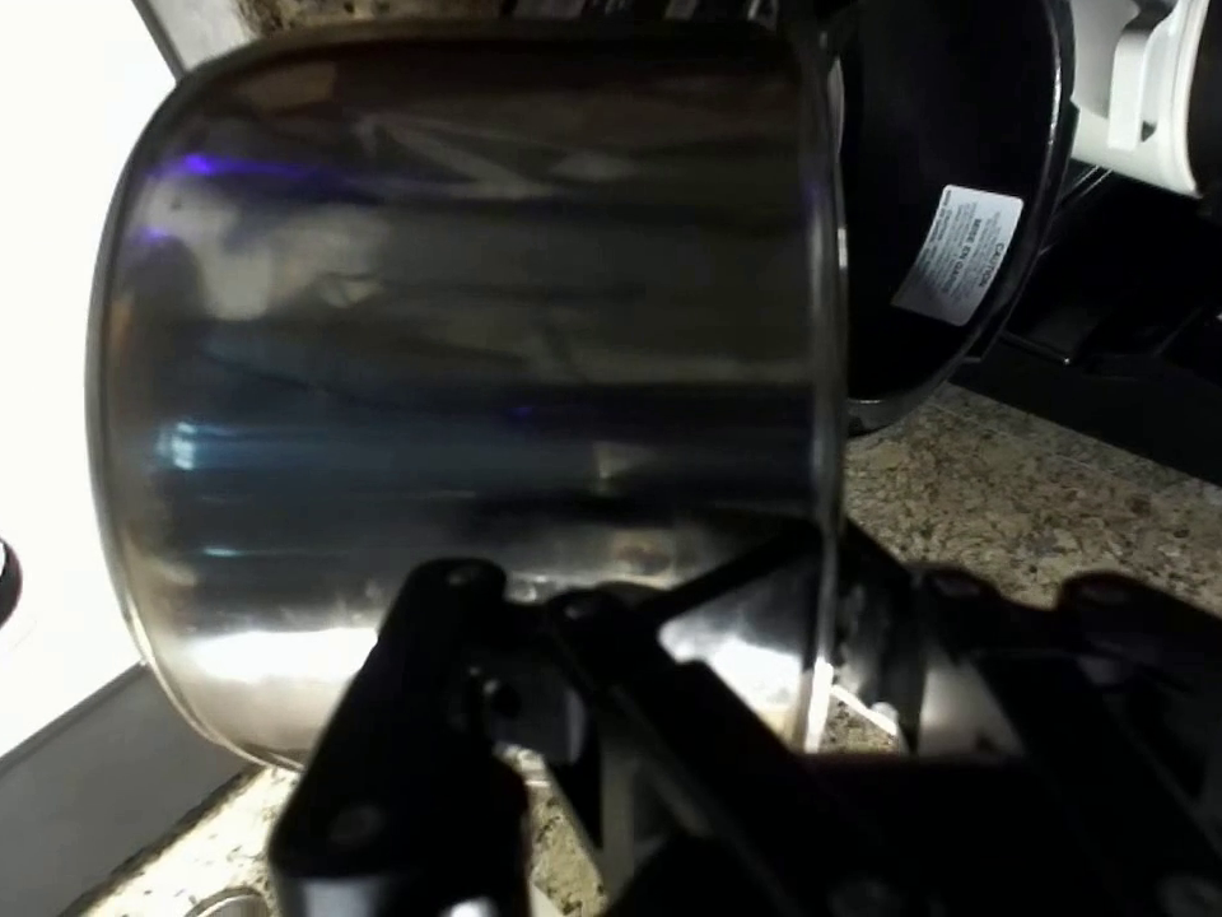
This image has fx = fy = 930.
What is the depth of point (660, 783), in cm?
9.3
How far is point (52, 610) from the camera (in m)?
0.575
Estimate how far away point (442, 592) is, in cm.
11.6
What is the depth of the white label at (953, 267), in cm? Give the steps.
Physical size ≈ 6.9 cm
Edge pixels: (930, 318), (988, 193)
Size in pixels = √((988 - 930)² + (318 - 193)²) = 138 px
Depth = focal length · physical size / size in pixels = 930 · 6.9 / 138 = 46.5 cm
